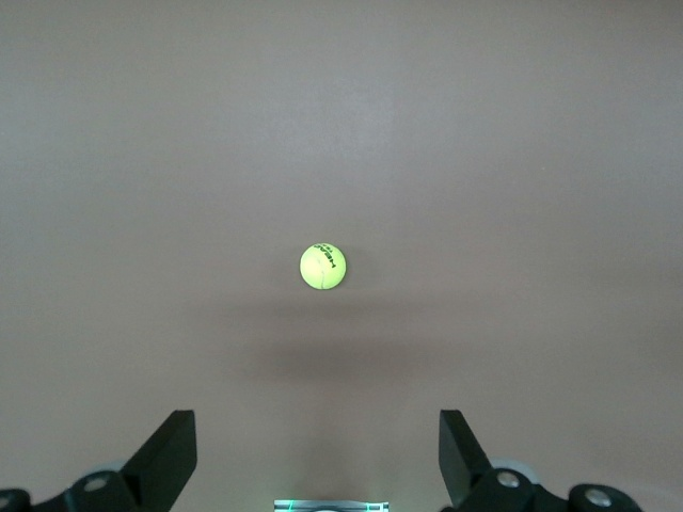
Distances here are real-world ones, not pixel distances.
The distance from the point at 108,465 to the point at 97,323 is 9.9 in.
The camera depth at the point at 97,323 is 25.7 in.
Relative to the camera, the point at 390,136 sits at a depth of 23.6 in.
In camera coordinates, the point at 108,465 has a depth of 27.3 in.
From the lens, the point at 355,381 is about 26.1 in away.
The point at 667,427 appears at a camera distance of 26.3 in.
